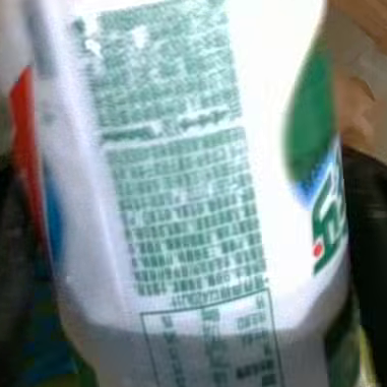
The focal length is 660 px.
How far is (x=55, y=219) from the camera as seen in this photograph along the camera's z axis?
0.085 meters

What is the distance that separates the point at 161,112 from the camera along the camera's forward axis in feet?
0.245

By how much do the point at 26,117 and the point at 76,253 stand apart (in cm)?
1.9

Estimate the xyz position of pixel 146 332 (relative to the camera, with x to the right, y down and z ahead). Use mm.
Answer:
(-6, 18, 85)

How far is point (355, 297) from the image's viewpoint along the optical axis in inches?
3.97

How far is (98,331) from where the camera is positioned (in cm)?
8.8

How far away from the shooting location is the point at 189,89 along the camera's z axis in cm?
7.5

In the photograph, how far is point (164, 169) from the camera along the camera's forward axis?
7.7 cm

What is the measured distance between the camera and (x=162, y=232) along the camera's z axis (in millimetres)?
79

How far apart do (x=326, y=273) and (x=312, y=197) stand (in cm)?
1.2

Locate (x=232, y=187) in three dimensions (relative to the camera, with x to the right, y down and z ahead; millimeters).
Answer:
(5, -1, 79)

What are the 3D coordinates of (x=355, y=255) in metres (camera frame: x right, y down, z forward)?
(0.024, 0.009, 0.098)

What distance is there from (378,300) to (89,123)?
47mm

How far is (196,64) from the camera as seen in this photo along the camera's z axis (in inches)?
2.93

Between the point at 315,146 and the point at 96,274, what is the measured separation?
0.032m

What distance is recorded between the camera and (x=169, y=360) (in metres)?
0.086
